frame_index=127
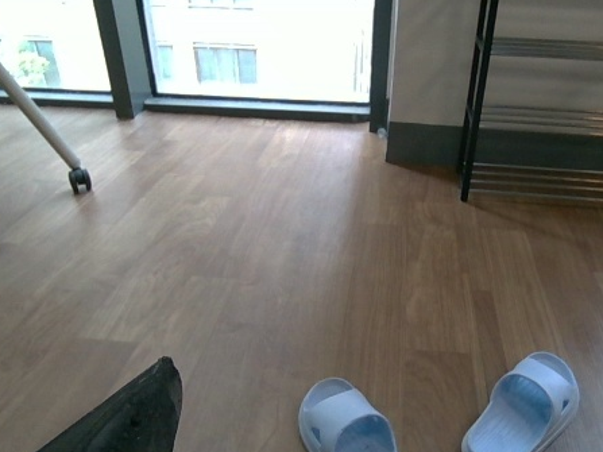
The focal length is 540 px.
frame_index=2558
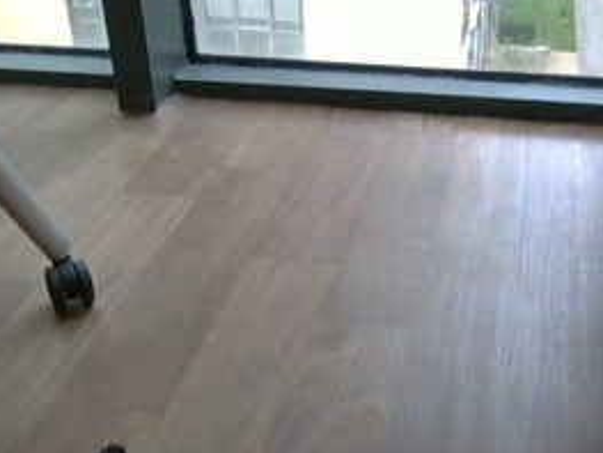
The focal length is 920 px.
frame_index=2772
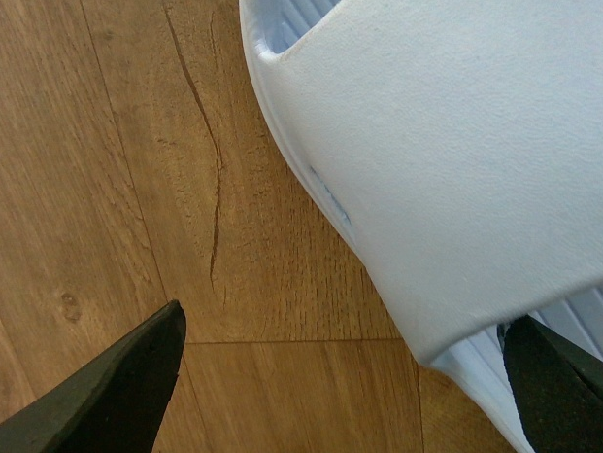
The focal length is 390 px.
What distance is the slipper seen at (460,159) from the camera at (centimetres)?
7.1
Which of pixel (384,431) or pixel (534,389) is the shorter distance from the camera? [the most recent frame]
pixel (534,389)
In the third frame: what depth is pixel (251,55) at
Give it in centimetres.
10.9
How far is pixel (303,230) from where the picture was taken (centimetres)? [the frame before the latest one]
113.8
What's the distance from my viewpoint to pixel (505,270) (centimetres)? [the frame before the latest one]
102.5
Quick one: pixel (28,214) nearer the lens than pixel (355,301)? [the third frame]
no
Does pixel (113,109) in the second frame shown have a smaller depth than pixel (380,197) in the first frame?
no
